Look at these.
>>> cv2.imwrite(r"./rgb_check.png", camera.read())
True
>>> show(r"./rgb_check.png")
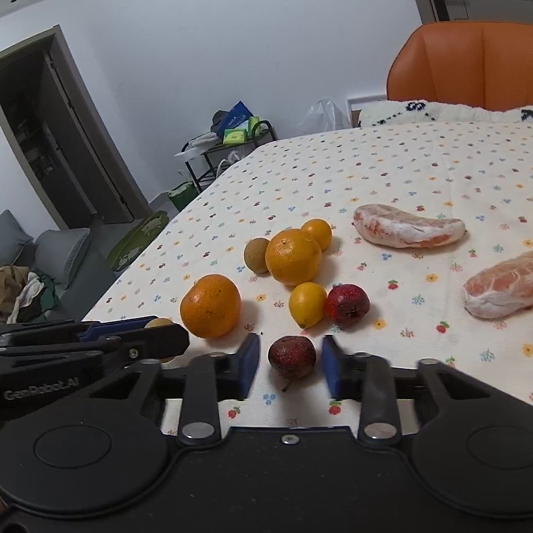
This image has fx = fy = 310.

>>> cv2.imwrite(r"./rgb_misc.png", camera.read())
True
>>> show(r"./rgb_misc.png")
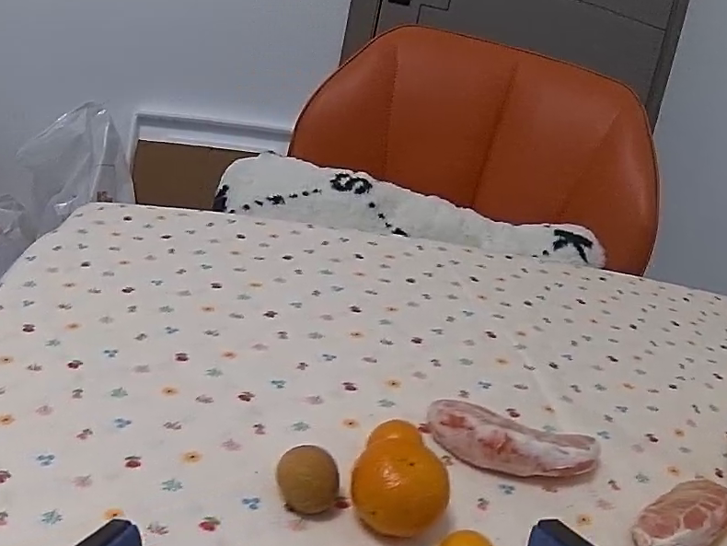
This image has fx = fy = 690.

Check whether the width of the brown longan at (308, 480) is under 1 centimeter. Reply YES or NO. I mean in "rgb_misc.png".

NO

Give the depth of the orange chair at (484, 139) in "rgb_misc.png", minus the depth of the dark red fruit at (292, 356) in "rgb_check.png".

71.6 centimeters

